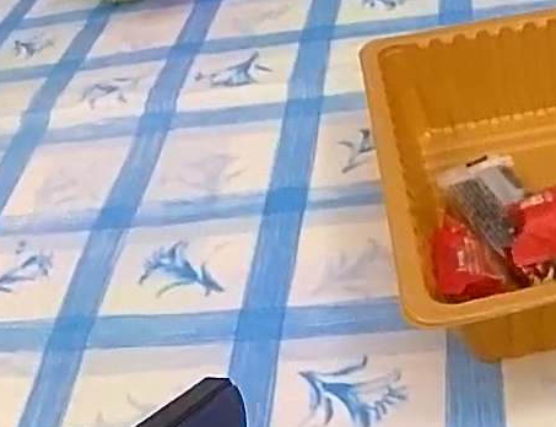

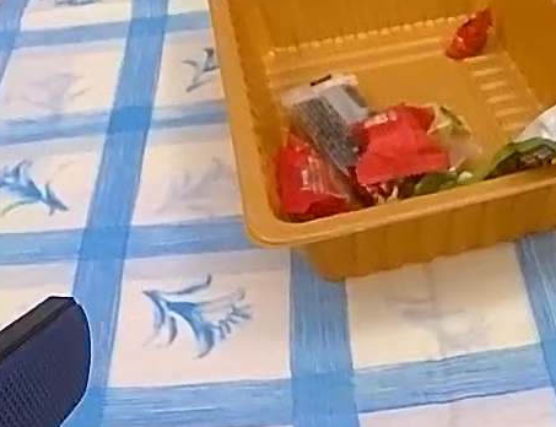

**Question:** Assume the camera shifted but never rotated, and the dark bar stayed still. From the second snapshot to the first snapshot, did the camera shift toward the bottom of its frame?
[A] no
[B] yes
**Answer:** A

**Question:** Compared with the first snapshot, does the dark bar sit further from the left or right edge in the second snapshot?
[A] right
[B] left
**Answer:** A

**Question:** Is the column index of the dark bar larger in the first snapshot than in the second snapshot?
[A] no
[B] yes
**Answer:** B

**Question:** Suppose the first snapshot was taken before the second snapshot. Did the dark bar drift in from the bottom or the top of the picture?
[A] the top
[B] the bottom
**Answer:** B

